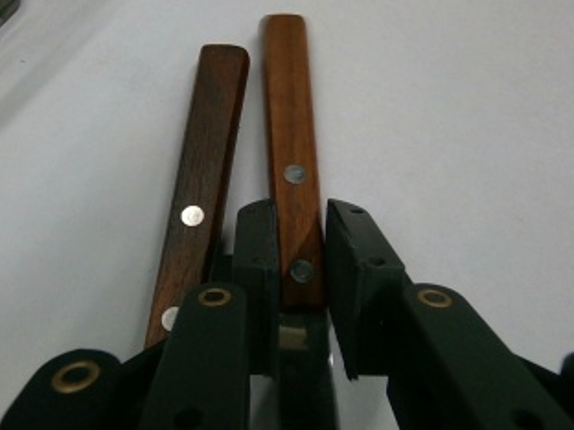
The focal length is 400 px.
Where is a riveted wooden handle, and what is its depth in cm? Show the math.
Pixel: (195, 219)
Edge pixels: (175, 193), (225, 203)
Size in the image = √((225 − 175)² + (203 − 193)²) = 51 px
Physical size ≈ 1.4 cm
Depth = focal length × physical size ÷ size in the image = 400 × 1.4 ÷ 51 = 11.0 cm
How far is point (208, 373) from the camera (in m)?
0.052
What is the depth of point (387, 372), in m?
0.073
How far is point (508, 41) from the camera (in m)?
0.142
